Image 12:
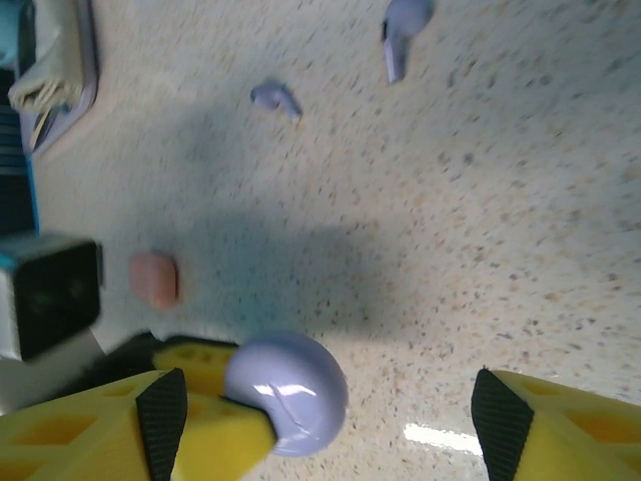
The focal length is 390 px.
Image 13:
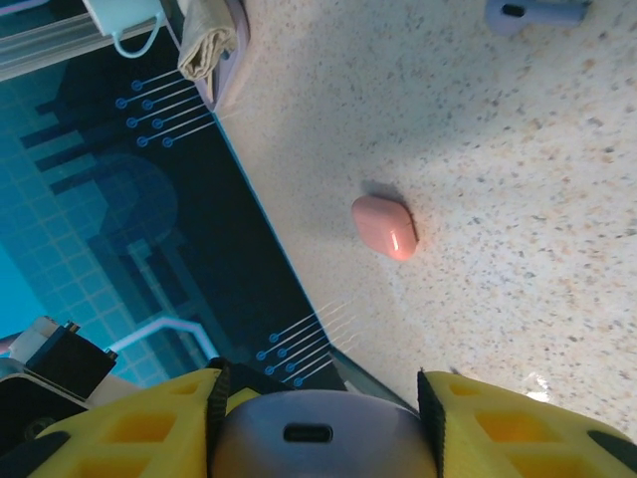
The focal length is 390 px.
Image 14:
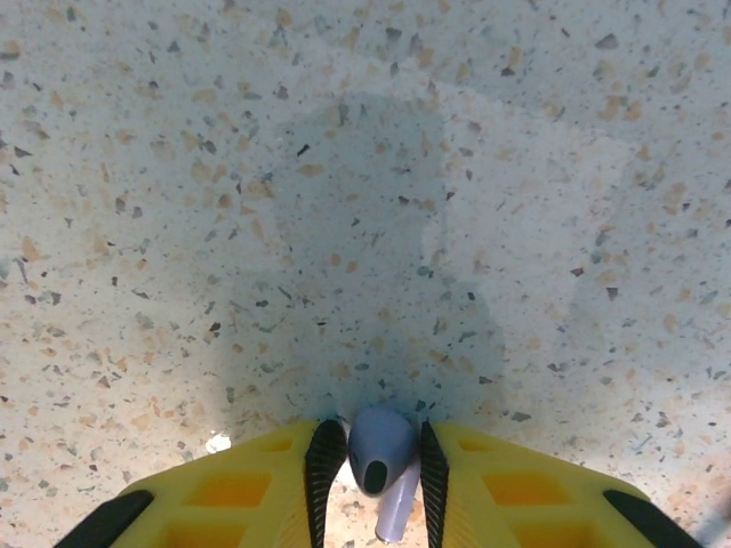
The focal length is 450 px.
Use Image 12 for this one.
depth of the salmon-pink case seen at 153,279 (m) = 0.309
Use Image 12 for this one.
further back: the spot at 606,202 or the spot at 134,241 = spot at 134,241
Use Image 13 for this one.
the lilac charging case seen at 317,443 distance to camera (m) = 0.072
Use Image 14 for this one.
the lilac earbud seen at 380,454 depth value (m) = 0.083
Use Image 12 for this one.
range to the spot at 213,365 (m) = 0.173
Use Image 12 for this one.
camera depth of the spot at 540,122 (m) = 0.132
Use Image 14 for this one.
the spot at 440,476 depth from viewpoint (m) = 0.071
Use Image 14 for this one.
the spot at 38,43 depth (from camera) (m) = 0.074
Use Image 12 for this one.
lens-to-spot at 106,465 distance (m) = 0.063
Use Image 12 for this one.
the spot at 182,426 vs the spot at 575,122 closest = spot at 182,426
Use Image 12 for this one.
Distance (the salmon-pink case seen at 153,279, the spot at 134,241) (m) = 0.086
